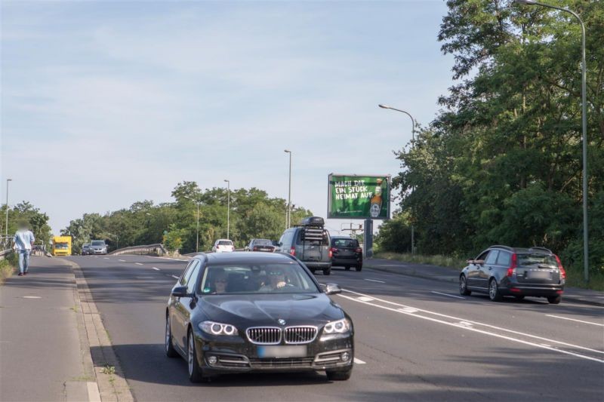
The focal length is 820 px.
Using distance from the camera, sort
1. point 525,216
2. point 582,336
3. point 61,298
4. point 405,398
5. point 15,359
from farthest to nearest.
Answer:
point 525,216 > point 61,298 > point 582,336 > point 15,359 > point 405,398

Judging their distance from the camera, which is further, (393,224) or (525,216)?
(393,224)

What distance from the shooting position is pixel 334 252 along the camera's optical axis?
4072 cm

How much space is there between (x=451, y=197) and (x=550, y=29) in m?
17.1

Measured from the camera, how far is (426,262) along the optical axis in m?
47.3

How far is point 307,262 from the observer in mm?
34594

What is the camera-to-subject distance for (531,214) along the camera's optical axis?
115ft

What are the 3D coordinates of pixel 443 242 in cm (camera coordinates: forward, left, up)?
(5556, -961, -282)

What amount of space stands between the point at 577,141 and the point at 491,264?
16.7 meters

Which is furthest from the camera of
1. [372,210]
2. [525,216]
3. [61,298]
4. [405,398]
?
[372,210]

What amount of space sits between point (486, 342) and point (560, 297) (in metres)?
10.8

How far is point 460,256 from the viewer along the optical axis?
51031 mm

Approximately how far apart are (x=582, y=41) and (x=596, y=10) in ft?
14.8

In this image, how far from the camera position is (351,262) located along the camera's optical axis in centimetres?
4075

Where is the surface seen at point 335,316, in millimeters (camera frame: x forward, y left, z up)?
(8844, -363, -1248)

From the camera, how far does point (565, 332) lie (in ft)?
48.2

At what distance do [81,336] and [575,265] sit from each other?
77.9 ft

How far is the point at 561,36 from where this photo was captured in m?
34.1

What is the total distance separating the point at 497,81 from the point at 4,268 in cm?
2153

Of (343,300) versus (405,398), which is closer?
(405,398)

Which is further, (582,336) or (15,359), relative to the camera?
(582,336)

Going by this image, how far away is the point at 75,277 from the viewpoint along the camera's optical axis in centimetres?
3014

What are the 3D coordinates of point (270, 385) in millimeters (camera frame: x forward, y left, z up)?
(8883, 340, -2007)
